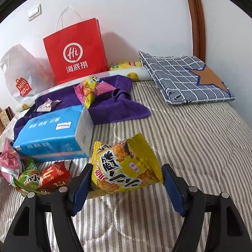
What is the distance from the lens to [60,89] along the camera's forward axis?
386 mm

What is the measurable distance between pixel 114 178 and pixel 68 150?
112mm

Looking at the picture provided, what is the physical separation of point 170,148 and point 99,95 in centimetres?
21.6

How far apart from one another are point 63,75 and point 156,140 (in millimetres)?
454

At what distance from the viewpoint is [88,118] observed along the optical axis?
0.727 feet

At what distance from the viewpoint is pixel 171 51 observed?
0.491 meters

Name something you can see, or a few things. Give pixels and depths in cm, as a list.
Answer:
- crinkly yellow packet [126, 168]: 8.5 cm

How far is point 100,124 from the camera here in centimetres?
24.7

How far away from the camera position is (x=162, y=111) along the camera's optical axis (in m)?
0.257

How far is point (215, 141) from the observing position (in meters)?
0.173

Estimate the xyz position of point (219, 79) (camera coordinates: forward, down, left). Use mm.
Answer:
(305, -177, -333)

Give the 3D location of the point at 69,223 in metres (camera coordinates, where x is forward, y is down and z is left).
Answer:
(0.040, 0.049, 0.030)

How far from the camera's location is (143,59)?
0.367 m

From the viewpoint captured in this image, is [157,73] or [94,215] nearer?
[94,215]

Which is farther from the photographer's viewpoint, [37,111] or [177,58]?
[177,58]

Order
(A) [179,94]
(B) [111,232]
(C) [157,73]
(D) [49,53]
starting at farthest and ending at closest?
(D) [49,53] → (C) [157,73] → (A) [179,94] → (B) [111,232]

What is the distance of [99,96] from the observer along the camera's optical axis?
312mm

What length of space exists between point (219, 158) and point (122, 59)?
0.554 metres
